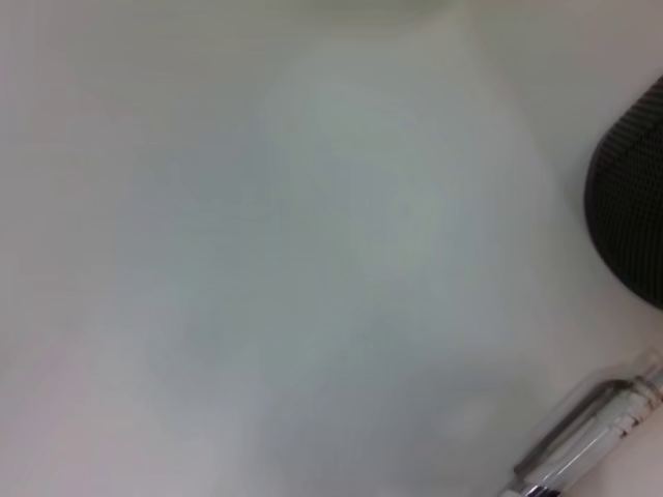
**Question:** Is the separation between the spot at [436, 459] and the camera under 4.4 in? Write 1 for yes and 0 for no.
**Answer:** 0

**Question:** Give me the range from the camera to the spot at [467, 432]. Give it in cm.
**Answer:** 19.8 cm or so.

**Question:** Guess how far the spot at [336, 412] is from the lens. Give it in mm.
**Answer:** 201 mm from the camera.

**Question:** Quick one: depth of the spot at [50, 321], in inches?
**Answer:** Somewhere near 8.2 in.

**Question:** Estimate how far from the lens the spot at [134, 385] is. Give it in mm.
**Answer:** It's 204 mm away.

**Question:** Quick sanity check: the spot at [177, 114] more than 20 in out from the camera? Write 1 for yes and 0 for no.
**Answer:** 0

